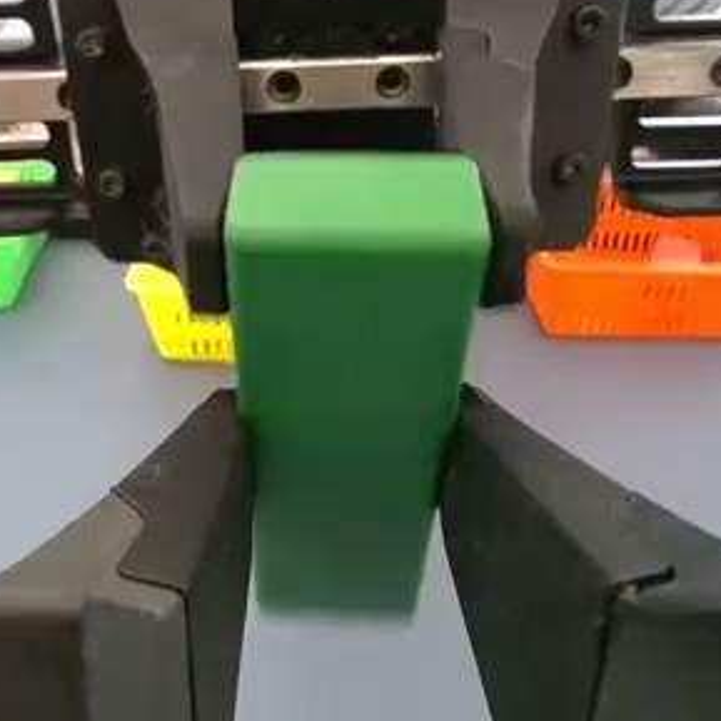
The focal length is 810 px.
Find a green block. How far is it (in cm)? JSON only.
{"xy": [355, 228], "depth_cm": 8.1}
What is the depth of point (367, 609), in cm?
11.5
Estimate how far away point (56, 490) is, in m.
0.38
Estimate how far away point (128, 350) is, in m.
0.47
